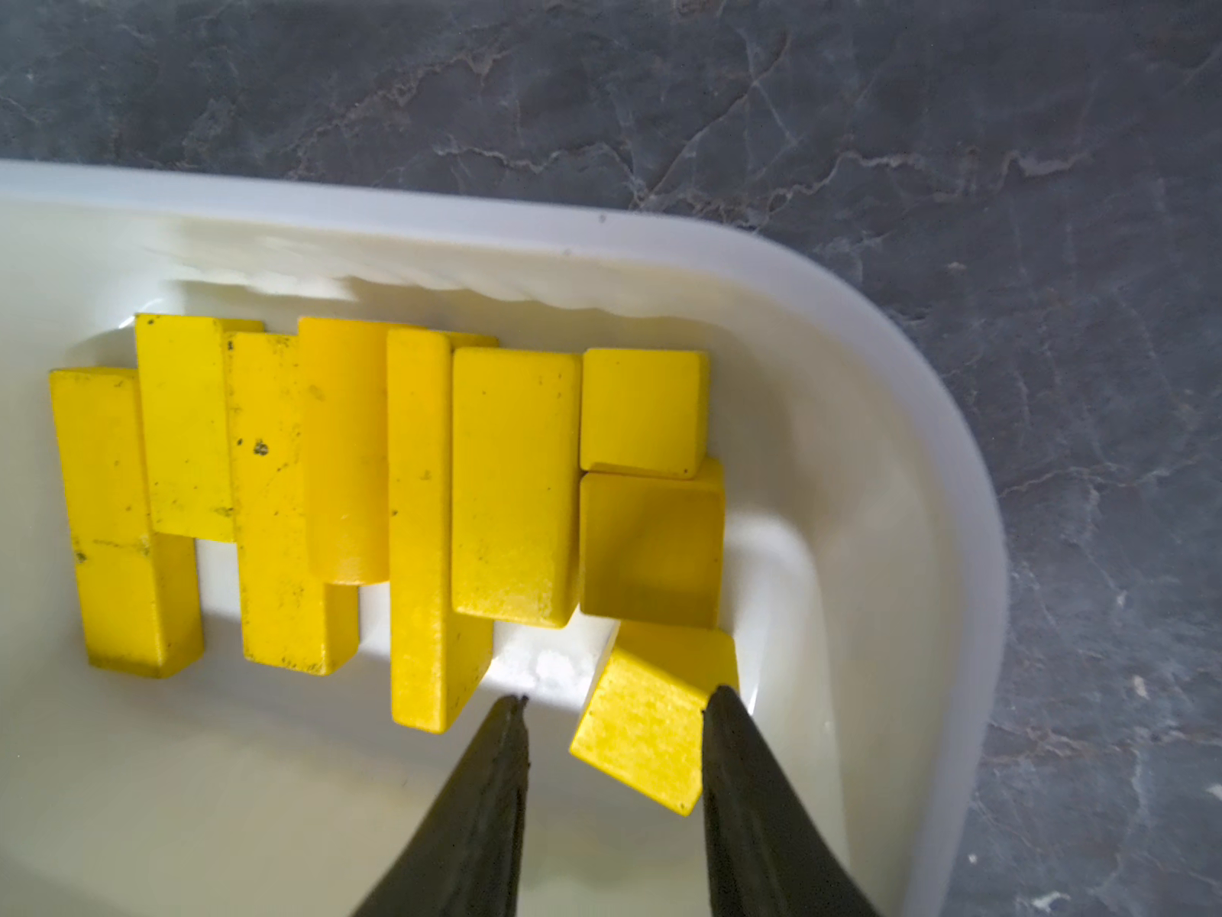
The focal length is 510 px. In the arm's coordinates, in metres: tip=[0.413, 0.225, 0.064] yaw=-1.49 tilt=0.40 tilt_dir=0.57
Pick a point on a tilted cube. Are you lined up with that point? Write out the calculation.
Tilted cube: at (642, 745)
Spot straight below the gripper: (627, 685)
Error right in the picture ≈ 0.004 m
Error up in the picture ≈ -0.012 m
Picture right, in the arm's axes = (cos(yaw), sin(yaw)) = (cos(-1.49), sin(-1.49)) = (0.081, -0.997)
Picture up, in the arm's axes = (-sin(yaw), cos(yaw)) = (0.997, 0.081)
Move = error right · picture right + error up · picture up = 0.004 · (0.081, -0.997) + (-0.012) · (0.997, 0.081) = (-0.012, -0.005) m
New position = tip + move = (0.413, 0.225) + (-0.012, -0.005) = (0.401, 0.220) m
Length of the move = √((-0.012)² + (-0.005)²) = 0.013 m
Lined up (within 0.02 m)? 0.013 < 0.02, so yes
